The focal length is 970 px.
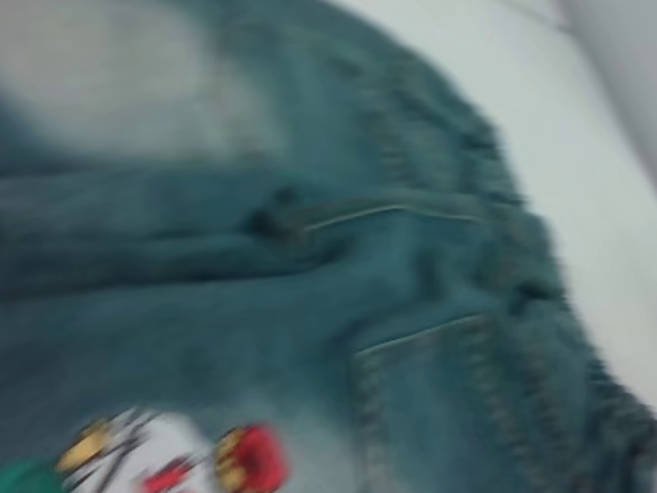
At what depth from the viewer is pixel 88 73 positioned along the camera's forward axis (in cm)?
37.1

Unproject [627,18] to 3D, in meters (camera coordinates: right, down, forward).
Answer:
(0.306, -0.234, 0.989)

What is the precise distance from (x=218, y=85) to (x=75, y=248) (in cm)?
15.9

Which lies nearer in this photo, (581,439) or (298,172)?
(298,172)

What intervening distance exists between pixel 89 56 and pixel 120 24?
0.104 feet

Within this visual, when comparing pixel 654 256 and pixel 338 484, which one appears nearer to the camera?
pixel 338 484

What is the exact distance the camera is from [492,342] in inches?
18.95

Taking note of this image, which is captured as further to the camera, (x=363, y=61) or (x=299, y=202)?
(x=363, y=61)

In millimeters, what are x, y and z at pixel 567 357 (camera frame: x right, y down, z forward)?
(131, 61, 532)

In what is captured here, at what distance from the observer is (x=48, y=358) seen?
0.923ft

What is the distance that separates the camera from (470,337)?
46.9 cm

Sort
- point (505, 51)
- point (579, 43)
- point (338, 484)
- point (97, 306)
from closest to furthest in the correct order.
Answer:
point (97, 306), point (338, 484), point (505, 51), point (579, 43)

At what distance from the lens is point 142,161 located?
1.211 ft

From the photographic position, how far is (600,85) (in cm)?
100.4

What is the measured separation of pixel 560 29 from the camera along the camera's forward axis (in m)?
0.99

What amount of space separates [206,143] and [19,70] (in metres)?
0.09

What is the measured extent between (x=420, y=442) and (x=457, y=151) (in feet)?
0.80

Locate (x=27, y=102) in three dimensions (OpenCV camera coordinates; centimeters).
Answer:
(-10.4, -5.0, 33.8)

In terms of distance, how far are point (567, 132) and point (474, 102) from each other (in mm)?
171

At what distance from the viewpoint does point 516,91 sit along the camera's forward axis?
0.78m

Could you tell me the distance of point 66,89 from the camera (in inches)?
14.02

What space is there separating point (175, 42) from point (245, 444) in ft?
0.61

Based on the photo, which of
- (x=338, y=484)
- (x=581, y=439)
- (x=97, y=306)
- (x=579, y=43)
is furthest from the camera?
(x=579, y=43)
